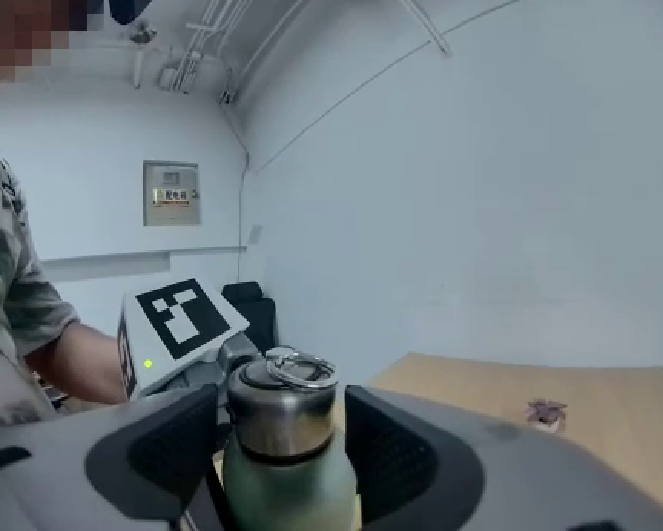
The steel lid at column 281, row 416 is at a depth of 79 millimeters.
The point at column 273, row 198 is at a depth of 1861 millimeters.
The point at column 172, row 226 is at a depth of 1626 millimeters.
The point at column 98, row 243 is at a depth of 1193 millimeters.
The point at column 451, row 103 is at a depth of 909 millimeters.
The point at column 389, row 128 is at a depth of 1135 millimeters.
